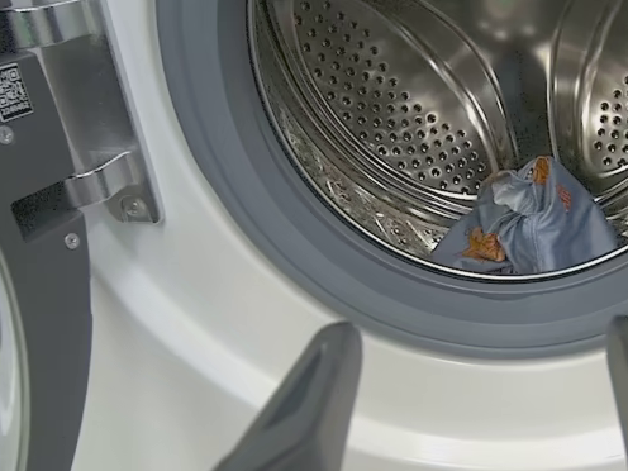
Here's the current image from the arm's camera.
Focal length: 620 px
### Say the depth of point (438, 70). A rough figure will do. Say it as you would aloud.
sixty-three centimetres

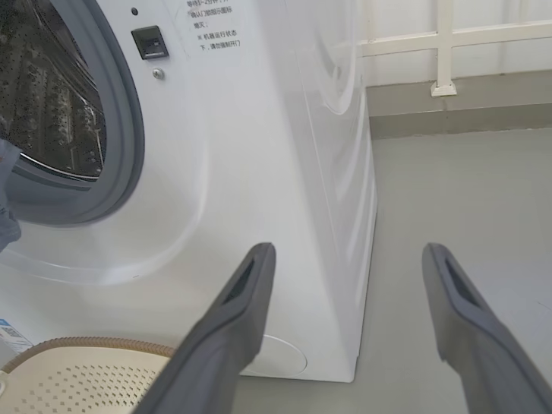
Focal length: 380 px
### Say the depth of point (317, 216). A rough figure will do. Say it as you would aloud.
thirty-three centimetres

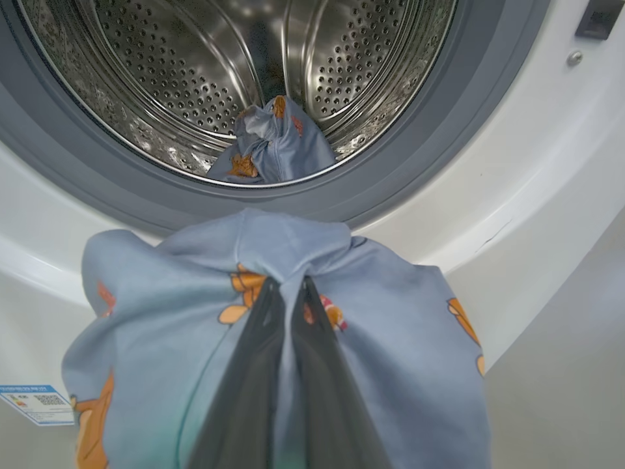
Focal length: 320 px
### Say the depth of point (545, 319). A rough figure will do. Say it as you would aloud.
fifty-eight centimetres

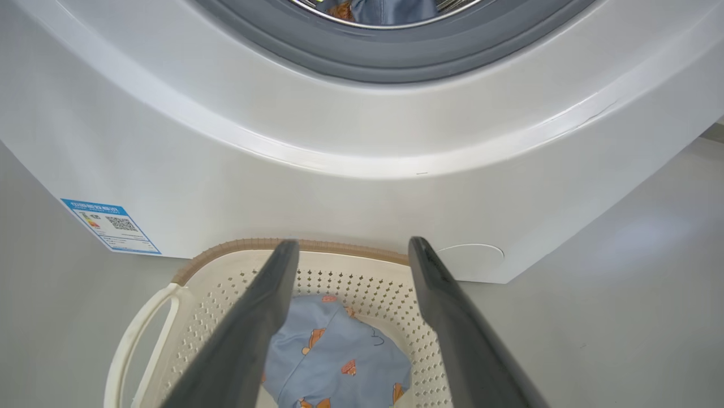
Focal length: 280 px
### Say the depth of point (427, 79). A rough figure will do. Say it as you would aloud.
twenty centimetres

